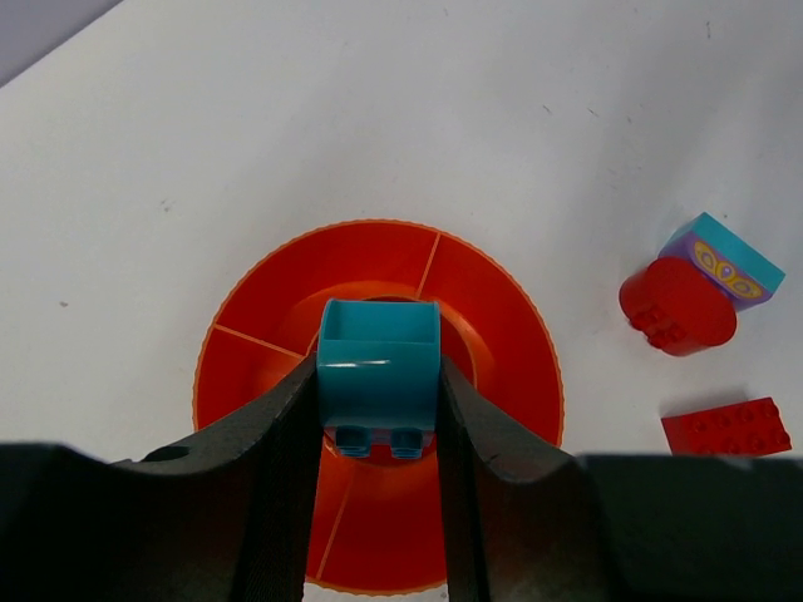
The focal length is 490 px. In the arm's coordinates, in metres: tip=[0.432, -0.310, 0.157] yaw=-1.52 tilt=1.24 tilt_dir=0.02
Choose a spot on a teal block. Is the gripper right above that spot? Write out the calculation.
Teal block: pixel (378, 358)
Spot straight below the gripper: (380, 362)
Offset right in the image ≈ -0.002 m
Offset up in the image ≈ -0.004 m
Image right, in the arm's axes = (cos(yaw), sin(yaw)) = (cos(-1.52), sin(-1.52)) = (0.051, -0.999)
Image up, in the arm's axes = (-sin(yaw), cos(yaw)) = (0.999, 0.051)
Move = offset right * image right + offset up * image up = -0.002 * (0.051, -0.999) + (-0.004) * (0.999, 0.051) = (-0.004, 0.002) m
Goal = tip + move = (0.432, -0.310) + (-0.004, 0.002) = (0.428, -0.308) m
Length of the move = sqrt((-0.004)^2 + 0.002^2) = 0.004 m
Lined up (within 0.02 m)? 0.004 < 0.02, so yes
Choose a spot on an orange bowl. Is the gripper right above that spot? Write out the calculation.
Orange bowl: pixel (502, 289)
Spot straight below the gripper: (380, 362)
Offset right in the image ≈ 0.056 m
Offset up in the image ≈ 0.049 m
Image right, in the arm's axes = (cos(yaw), sin(yaw)) = (cos(-1.52), sin(-1.52)) = (0.051, -0.999)
Image up, in the arm's axes = (-sin(yaw), cos(yaw)) = (0.999, 0.051)
Move = offset right * image right + offset up * image up = 0.056 * (0.051, -0.999) + 0.049 * (0.999, 0.051) = (0.052, -0.053) m
Goal = tip + move = (0.432, -0.310) + (0.052, -0.053) = (0.484, -0.363) m
Length of the move = sqrt(0.052^2 + (-0.053)^2) = 0.074 m
Lined up (within 0.02 m)? 0.074 >= 0.02, so no
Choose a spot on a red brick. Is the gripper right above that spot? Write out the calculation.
Red brick: pixel (734, 427)
Spot straight below the gripper: (380, 362)
Offset right in the image ≈ 0.213 m
Offset up in the image ≈ 0.000 m
Image right, in the arm's axes = (cos(yaw), sin(yaw)) = (cos(-1.52), sin(-1.52)) = (0.051, -0.999)
Image up, in the arm's axes = (-sin(yaw), cos(yaw)) = (0.999, 0.051)
Move = offset right * image right + offset up * image up = 0.213 * (0.051, -0.999) + 0.000 * (0.999, 0.051) = (0.011, -0.213) m
Goal = tip + move = (0.432, -0.310) + (0.011, -0.213) = (0.443, -0.523) m
Length of the move = sqrt(0.011^2 + (-0.213)^2) = 0.213 m
Lined up (within 0.02 m)? 0.213 >= 0.02, so no
